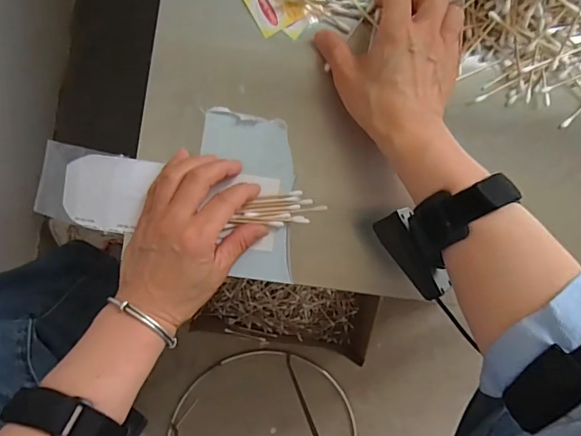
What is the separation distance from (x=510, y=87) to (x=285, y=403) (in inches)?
26.65

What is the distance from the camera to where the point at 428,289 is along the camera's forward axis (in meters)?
0.357

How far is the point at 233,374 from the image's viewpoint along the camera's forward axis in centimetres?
87.4

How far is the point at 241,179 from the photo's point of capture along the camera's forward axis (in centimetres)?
39.3

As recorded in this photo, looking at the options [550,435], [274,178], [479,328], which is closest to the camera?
[550,435]

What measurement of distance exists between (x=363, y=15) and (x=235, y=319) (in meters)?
0.594

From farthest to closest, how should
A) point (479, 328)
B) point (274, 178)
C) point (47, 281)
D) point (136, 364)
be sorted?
point (47, 281), point (274, 178), point (136, 364), point (479, 328)

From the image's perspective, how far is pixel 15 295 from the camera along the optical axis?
48.5 centimetres

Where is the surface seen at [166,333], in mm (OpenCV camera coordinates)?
(-94, 87, 351)

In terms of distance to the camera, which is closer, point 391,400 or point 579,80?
point 579,80

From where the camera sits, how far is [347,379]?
88.8cm

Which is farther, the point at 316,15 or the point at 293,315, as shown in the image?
the point at 293,315

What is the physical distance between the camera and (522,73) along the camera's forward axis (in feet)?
1.363

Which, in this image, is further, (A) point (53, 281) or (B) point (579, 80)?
(A) point (53, 281)

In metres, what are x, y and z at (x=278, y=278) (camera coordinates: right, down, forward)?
(-0.011, 0.052, 0.403)

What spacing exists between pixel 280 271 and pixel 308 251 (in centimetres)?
3.0

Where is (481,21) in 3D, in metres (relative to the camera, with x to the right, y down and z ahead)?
(0.165, -0.171, 0.410)

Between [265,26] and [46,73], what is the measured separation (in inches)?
22.18

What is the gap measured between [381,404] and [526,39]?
70.9 cm

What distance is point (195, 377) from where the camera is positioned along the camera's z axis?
865mm

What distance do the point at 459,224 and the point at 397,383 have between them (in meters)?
0.679

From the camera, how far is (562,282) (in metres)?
0.278

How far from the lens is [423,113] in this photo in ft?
1.132
